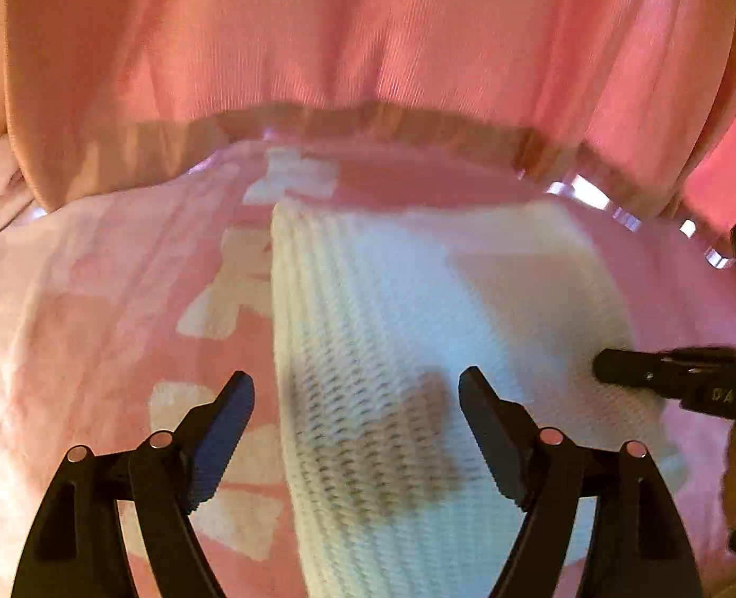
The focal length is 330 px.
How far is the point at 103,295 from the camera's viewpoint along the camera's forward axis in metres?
0.203

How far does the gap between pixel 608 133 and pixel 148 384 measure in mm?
566

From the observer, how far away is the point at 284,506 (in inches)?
5.66

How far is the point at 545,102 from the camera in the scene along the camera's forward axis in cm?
30.7

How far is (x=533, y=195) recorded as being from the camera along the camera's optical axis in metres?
0.373

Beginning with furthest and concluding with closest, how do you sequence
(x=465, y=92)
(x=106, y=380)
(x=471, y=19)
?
(x=465, y=92), (x=471, y=19), (x=106, y=380)

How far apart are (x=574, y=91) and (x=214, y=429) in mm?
451

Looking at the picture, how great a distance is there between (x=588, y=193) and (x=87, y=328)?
0.641 m

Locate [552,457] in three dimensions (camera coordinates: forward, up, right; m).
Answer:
(0.066, -0.039, 0.046)

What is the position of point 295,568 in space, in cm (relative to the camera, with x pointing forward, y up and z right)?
(12.3, -13.7, -3.5)

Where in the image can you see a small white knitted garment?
[409,321]

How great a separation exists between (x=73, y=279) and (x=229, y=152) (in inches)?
7.79

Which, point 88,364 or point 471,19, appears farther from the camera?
point 471,19

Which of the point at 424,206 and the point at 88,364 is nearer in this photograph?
the point at 88,364

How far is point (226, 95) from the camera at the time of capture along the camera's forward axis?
223 millimetres

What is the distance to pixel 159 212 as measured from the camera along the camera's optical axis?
259 millimetres

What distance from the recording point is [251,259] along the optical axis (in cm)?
25.0

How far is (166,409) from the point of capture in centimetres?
16.1
